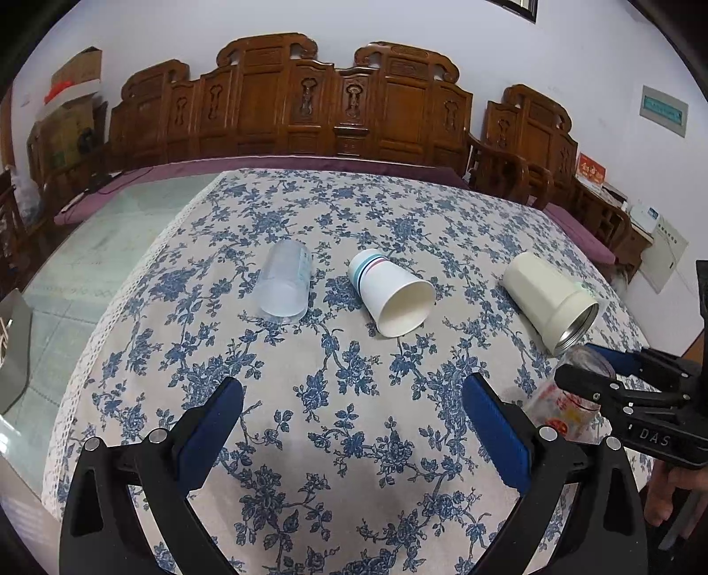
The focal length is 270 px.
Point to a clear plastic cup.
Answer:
[285,284]

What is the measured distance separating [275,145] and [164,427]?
1318 millimetres

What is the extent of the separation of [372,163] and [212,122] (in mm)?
872

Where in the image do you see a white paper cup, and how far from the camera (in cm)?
(392, 298), 24.8 cm

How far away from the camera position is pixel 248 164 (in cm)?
101.7

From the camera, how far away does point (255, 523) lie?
0.14 meters

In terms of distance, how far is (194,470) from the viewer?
0.06 metres

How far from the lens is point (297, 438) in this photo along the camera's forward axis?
19.7 cm

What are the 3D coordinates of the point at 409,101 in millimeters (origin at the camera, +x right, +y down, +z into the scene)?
(274, -972, 1046)

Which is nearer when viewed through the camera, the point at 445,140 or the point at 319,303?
the point at 319,303

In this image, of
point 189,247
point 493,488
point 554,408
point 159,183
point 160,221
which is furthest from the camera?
point 159,183

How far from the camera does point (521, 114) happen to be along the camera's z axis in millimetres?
1023

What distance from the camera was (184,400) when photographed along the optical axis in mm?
201

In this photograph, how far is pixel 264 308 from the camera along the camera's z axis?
0.28 meters

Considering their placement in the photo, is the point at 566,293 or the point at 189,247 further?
the point at 189,247

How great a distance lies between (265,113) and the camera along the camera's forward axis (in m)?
1.05

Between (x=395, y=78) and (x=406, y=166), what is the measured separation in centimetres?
48.3

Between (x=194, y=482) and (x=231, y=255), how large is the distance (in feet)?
1.13

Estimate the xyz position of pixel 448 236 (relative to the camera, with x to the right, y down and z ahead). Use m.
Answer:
(0.171, -0.116, 0.464)

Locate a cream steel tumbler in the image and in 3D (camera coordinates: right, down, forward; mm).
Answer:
(552, 302), at (239, 2, 265)
